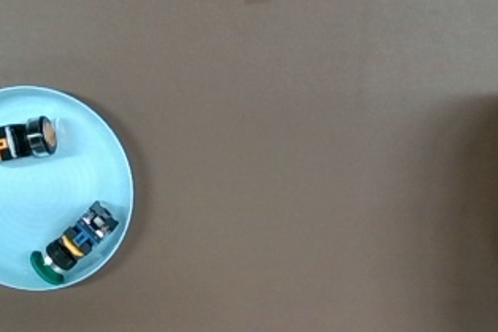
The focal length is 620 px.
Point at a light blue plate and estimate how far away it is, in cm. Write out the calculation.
Pixel: (0, 213)
Opposite edges: (31, 88), (31, 289)
Size in the image = 289 - 88 = 201 px
Actual size ≈ 18.2 cm
Distance = focal length * actual size / size in the image = 620 * 18.2 / 201 = 56.1 cm
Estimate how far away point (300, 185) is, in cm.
55.4
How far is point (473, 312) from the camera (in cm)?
56.8
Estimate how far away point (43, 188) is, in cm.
56.3
